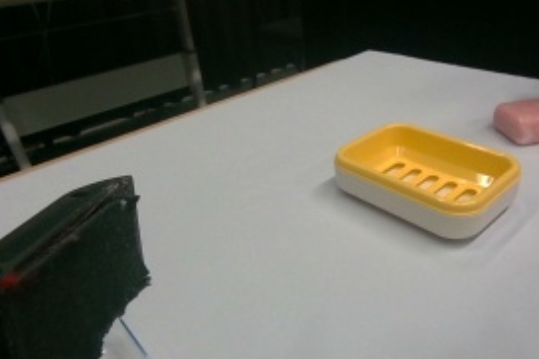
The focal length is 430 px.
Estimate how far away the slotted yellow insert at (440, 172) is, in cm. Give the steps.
Real size ≈ 13.2 cm
Opposite edges: (350, 144), (506, 193)
Size in pixels = √((506 − 350)² + (193 − 144)²) = 164 px
Depth = focal length × real size / size in pixels = 430 × 13.2 / 164 = 34.6 cm
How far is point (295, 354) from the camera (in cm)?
23.6
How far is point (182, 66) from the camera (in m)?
1.859
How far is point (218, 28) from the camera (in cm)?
225.8
